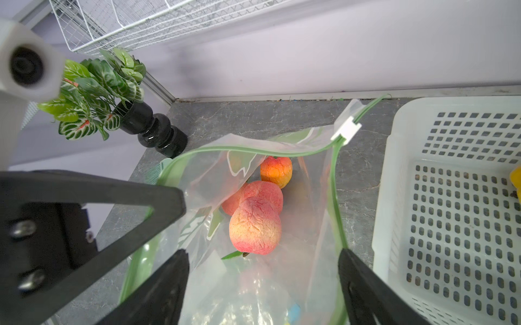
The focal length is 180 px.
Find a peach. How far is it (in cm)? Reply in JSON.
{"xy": [256, 229], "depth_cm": 23.7}
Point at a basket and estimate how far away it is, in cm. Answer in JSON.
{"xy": [447, 234], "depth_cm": 25.5}
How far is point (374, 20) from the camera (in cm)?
30.0
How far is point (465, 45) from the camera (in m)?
0.280
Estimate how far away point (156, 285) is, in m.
0.069
